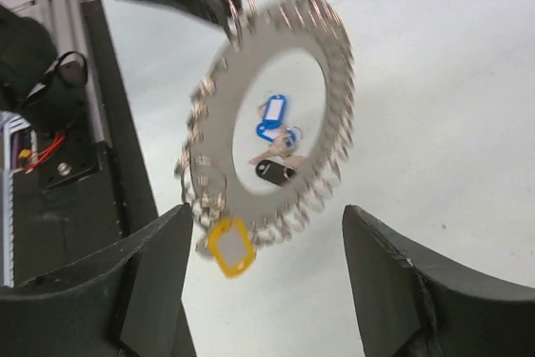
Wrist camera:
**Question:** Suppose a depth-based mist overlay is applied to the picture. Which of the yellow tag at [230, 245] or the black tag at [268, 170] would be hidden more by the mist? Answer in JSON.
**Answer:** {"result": "the black tag"}

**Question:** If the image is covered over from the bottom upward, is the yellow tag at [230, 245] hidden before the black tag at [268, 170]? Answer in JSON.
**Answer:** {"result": "yes"}

